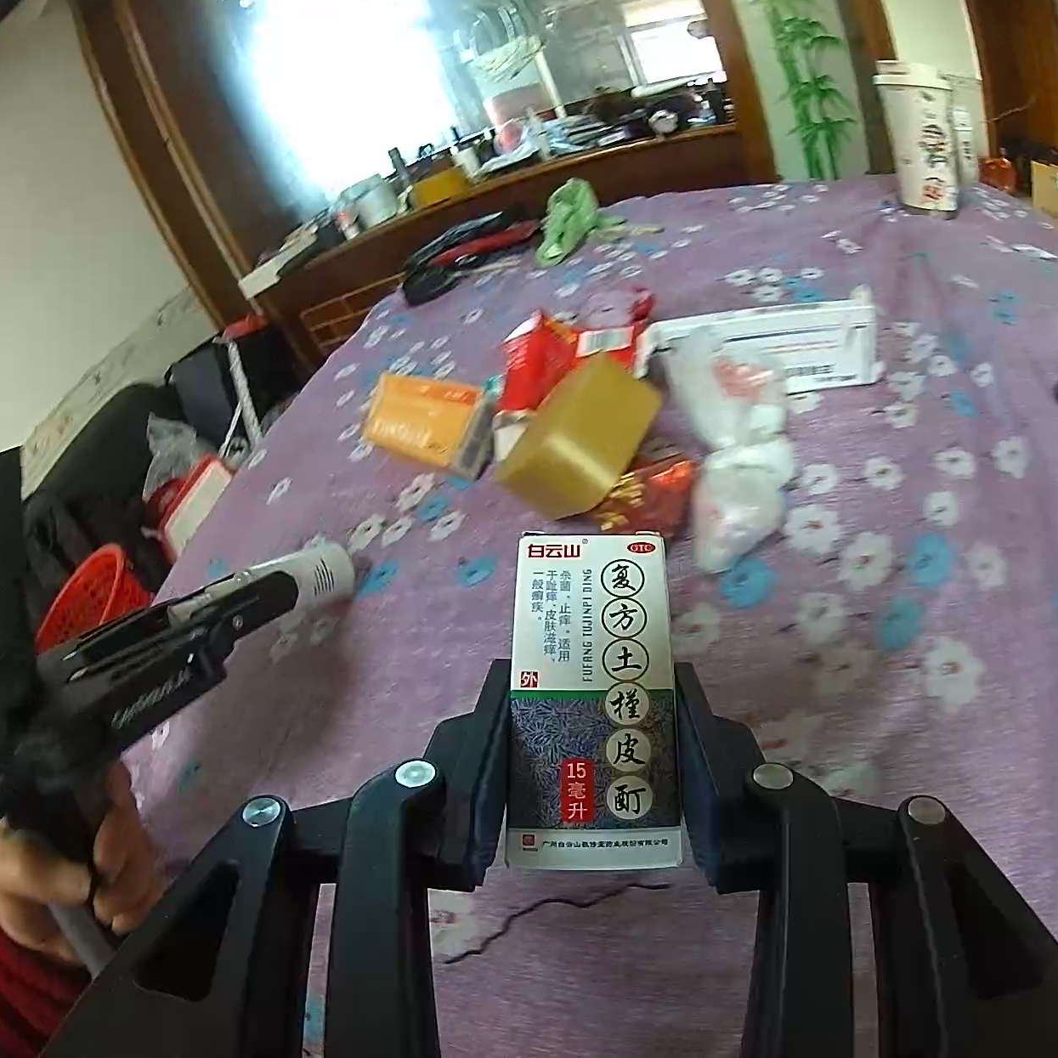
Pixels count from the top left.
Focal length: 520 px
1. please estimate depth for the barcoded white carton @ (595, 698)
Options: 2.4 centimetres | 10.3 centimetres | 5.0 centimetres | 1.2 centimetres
10.3 centimetres
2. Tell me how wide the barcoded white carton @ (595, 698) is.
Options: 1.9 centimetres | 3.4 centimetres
3.4 centimetres
